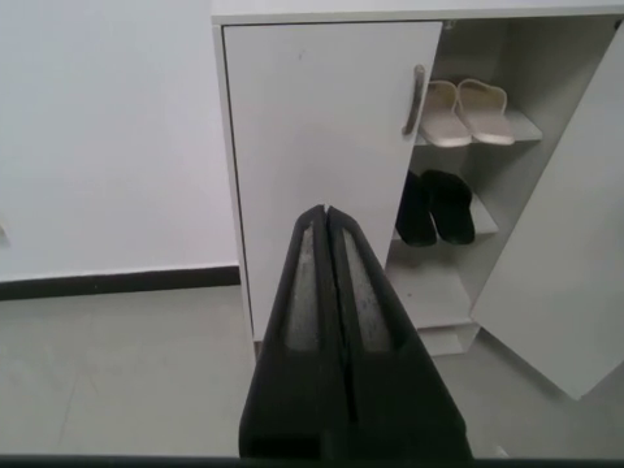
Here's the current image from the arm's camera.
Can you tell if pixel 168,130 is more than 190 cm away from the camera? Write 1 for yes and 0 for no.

0

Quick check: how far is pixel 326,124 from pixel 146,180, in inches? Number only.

19.4

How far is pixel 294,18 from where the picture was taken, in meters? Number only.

0.422

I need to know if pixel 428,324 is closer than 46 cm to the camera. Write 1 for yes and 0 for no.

0

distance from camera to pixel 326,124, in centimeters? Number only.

51.4

